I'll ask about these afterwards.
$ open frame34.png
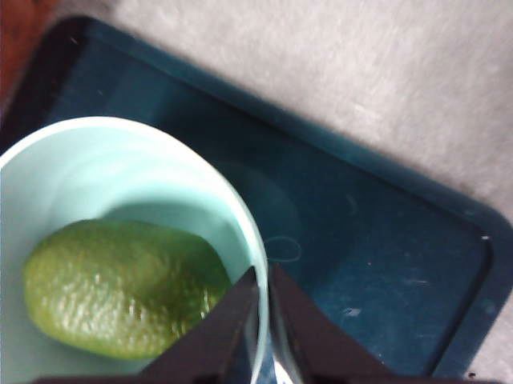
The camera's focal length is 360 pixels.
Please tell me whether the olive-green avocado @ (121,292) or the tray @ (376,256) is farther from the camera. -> the tray
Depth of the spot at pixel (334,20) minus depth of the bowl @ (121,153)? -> 0.034 m
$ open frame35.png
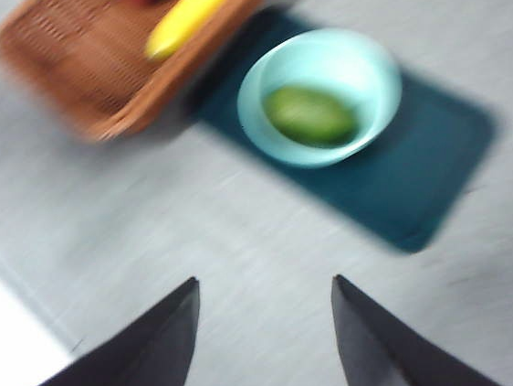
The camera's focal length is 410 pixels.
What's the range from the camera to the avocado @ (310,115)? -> 0.345 m
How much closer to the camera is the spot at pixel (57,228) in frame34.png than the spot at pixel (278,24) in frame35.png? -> 0.279 m
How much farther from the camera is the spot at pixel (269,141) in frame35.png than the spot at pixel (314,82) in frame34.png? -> 0.175 m
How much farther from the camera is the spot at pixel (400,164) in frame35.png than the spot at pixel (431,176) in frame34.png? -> 0.197 m
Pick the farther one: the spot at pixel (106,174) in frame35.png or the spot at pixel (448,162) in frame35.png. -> the spot at pixel (106,174) in frame35.png
